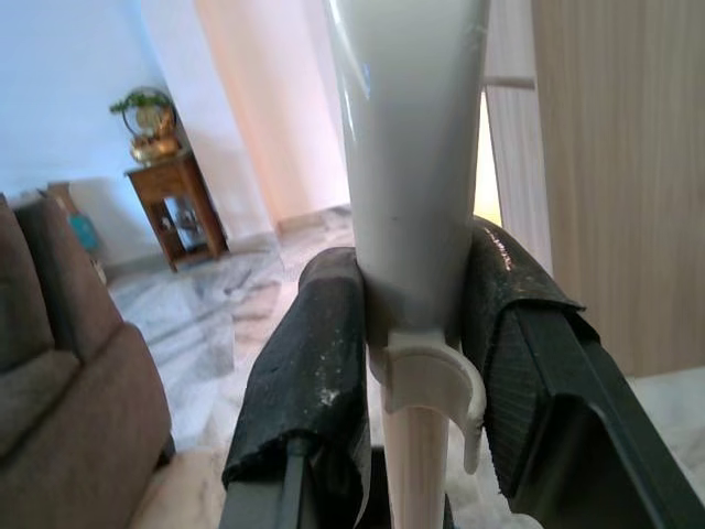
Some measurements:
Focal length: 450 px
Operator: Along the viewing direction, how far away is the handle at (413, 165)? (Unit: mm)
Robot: 68 millimetres
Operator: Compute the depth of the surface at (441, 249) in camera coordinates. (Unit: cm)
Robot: 7.3 centimetres
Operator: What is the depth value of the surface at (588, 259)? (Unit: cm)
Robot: 100.6 centimetres
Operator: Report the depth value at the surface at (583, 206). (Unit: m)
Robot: 0.955 metres
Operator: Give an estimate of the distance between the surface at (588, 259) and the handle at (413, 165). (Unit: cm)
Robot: 107.4 centimetres
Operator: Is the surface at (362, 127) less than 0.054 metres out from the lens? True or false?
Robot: False
